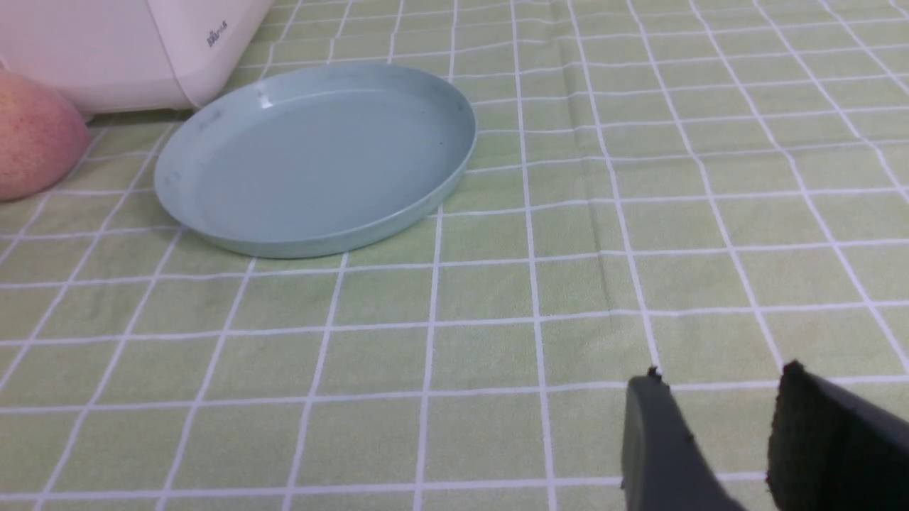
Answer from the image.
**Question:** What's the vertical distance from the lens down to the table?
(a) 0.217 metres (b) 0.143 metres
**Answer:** (a) 0.217 metres

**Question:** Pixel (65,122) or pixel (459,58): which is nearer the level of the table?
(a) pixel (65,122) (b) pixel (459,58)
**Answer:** (b) pixel (459,58)

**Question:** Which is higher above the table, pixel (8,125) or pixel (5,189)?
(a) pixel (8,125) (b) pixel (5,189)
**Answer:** (a) pixel (8,125)

